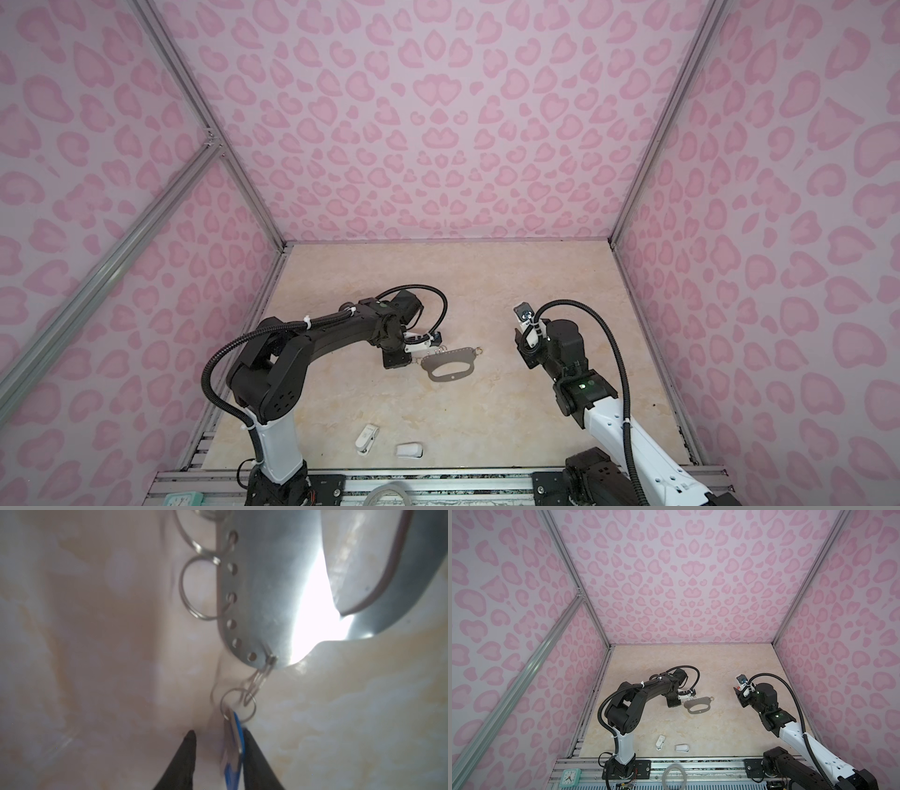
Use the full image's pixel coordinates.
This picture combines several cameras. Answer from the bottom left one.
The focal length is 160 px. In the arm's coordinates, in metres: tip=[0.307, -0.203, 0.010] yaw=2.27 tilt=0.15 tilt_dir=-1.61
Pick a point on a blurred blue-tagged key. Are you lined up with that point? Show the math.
Blurred blue-tagged key: at (234, 742)
Where the gripper would land: (217, 734)
Gap right in the picture ≈ 0.010 m
Gap up in the picture ≈ 0.009 m (as if seen from straight overhead; perspective puts the point's pixel below the landing spot)
Picture right, in the arm's axes = (cos(yaw), sin(yaw)) = (cos(2.27), sin(2.27)) = (-0.644, 0.765)
Picture up, in the arm's axes = (-sin(yaw), cos(yaw)) = (-0.765, -0.644)
Move = gap right · picture right + gap up · picture up = 0.010 · (-0.644, 0.765) + 0.009 · (-0.765, -0.644) = (-0.013, 0.002) m
Target = tip + move = (0.307, -0.203) + (-0.013, 0.002) = (0.294, -0.201) m
Length of the move = √((-0.013)² + 0.002²) = 0.013 m
Lined up (within 0.02 m)? 0.013 < 0.02, so yes
